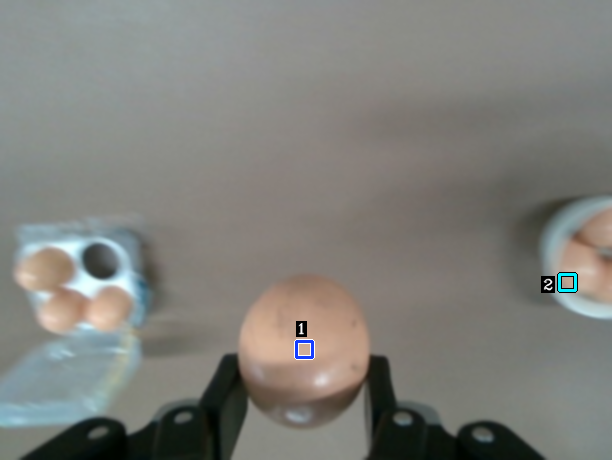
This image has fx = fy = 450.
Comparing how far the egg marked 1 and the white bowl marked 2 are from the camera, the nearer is the egg.
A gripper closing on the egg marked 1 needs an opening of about 43mm.
